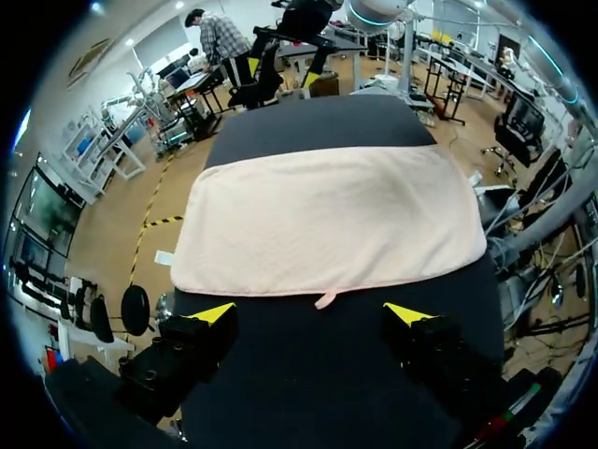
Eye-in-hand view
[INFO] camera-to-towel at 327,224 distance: 36 cm
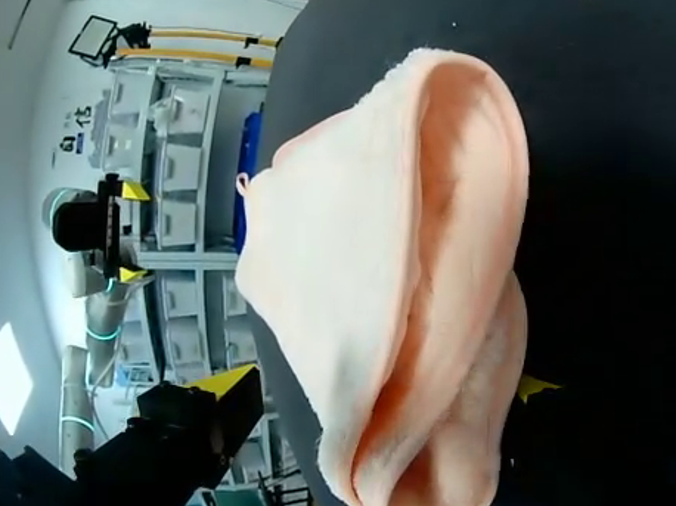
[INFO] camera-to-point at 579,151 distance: 7 cm
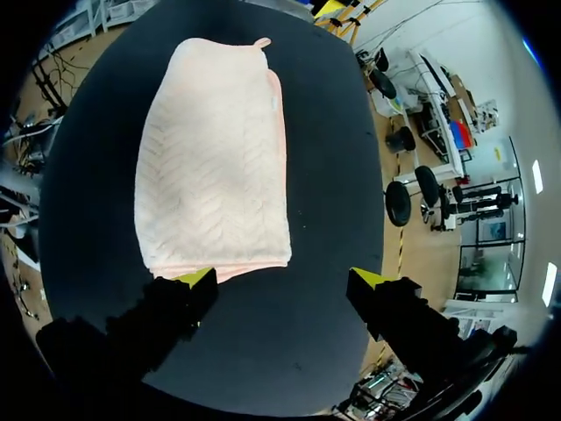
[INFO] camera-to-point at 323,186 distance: 30 cm
